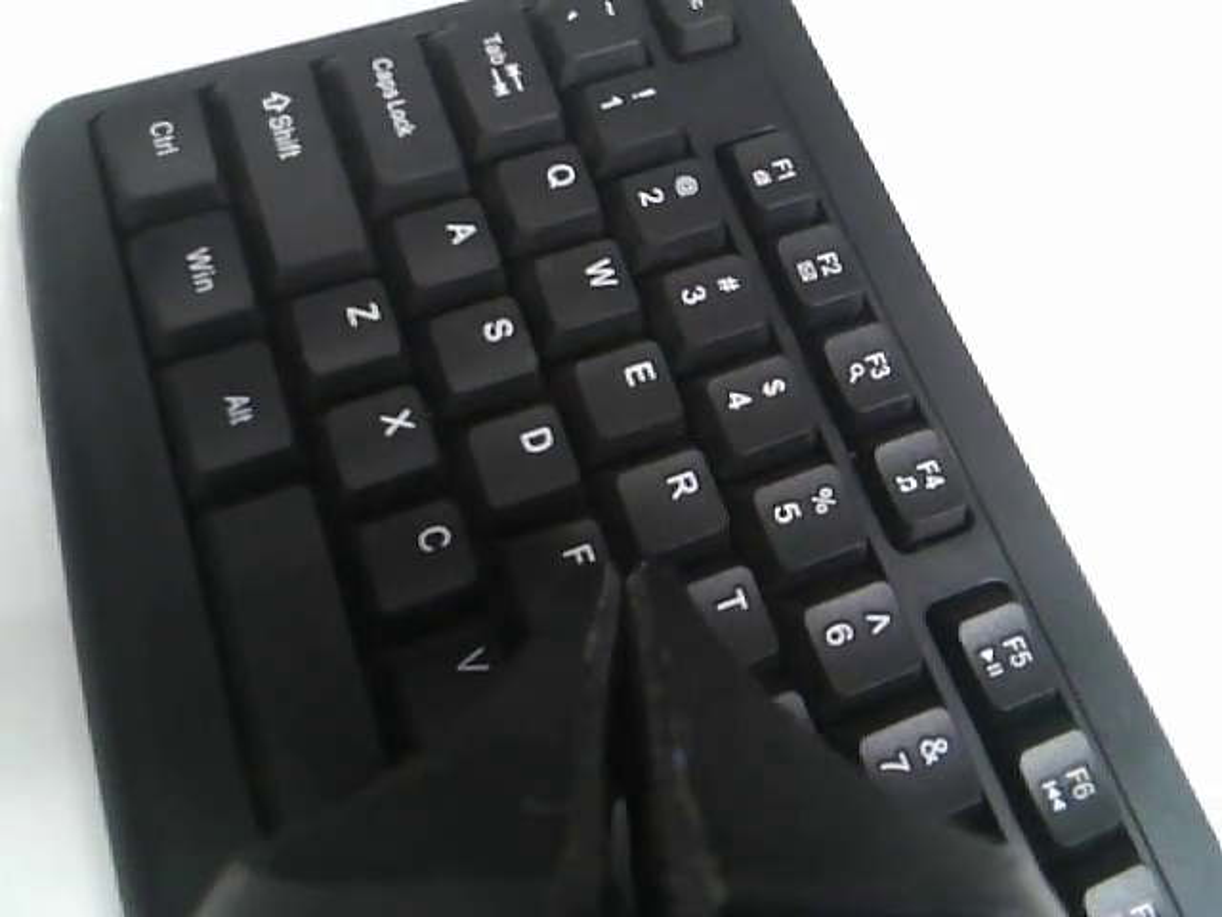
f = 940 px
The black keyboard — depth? 14.6 cm
